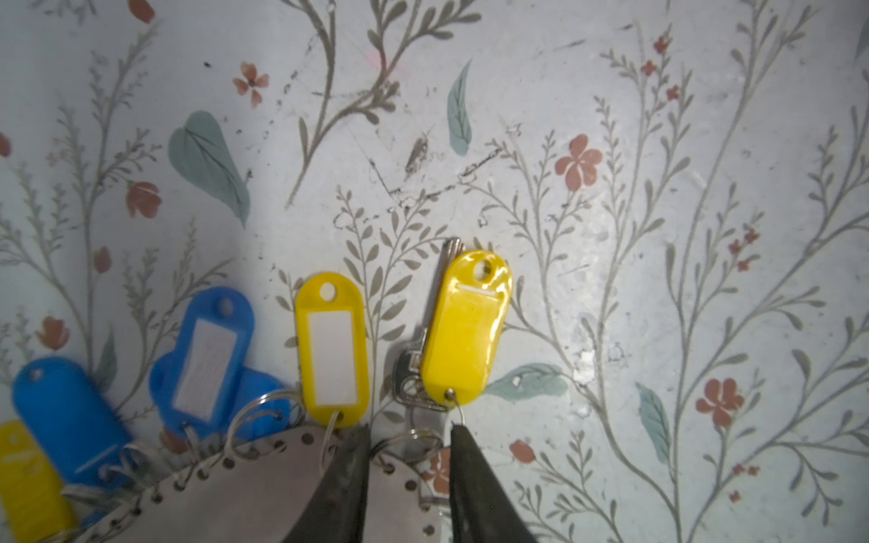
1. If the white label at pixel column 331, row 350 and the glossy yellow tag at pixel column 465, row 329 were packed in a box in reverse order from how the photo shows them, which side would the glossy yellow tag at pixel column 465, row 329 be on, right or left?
left
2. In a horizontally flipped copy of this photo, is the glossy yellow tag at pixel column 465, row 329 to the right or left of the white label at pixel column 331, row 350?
left
